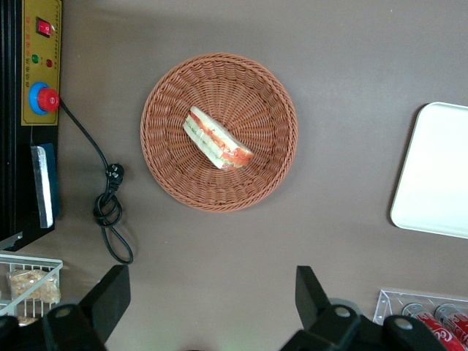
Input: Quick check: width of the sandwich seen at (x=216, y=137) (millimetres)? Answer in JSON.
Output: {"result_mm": 57}
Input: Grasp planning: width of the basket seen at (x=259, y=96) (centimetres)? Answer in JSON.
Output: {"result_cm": 29.3}
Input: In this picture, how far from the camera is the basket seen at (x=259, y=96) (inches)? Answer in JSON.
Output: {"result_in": 21.8}
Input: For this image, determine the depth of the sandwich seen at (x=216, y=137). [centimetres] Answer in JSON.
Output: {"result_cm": 48.0}
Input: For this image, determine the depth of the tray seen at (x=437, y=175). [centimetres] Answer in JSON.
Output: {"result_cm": 58.9}
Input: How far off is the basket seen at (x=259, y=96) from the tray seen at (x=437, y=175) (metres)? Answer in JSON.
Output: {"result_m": 0.407}
